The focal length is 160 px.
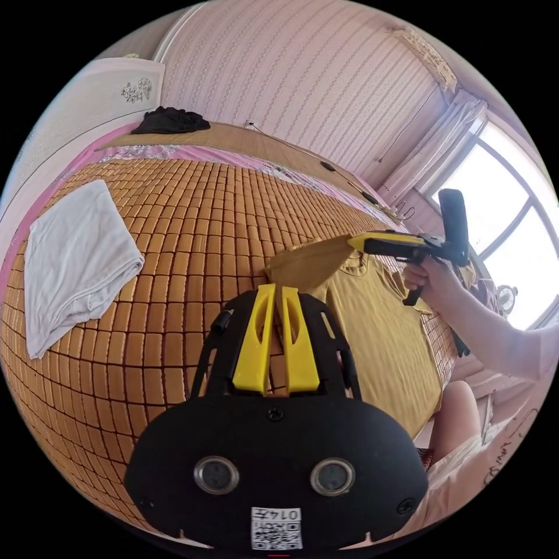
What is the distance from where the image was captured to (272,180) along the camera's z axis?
478mm

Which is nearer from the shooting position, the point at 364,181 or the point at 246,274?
the point at 246,274

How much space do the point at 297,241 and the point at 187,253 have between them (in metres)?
0.215

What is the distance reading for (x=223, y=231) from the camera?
10.43 inches

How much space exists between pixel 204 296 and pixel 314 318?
15.9cm

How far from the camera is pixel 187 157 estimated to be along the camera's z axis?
38.0cm

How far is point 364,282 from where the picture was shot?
14.67 inches

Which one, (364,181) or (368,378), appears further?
(364,181)

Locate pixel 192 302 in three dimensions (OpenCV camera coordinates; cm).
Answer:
(-11.2, 2.1, 18.8)

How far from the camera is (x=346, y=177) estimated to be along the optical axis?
3.516 ft

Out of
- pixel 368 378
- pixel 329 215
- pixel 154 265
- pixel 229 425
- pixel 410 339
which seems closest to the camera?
pixel 229 425

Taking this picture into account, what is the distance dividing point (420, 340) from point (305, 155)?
1321 mm

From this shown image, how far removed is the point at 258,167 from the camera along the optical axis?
20.02 inches

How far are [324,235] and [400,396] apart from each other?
415 mm

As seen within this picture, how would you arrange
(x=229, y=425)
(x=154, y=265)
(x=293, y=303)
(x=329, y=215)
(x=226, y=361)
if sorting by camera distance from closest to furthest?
(x=229, y=425), (x=226, y=361), (x=293, y=303), (x=154, y=265), (x=329, y=215)

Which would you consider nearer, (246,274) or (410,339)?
(246,274)

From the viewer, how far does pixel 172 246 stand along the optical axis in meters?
0.212

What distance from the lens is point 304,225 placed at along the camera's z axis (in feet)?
1.276

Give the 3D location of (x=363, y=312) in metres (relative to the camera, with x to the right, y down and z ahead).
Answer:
(0.166, 0.054, 0.308)

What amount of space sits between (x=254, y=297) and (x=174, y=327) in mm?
127

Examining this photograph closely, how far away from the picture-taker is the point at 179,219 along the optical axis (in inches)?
9.49

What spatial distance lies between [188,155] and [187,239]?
0.430m

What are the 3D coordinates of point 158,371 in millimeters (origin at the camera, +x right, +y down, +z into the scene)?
(-129, 89, 128)
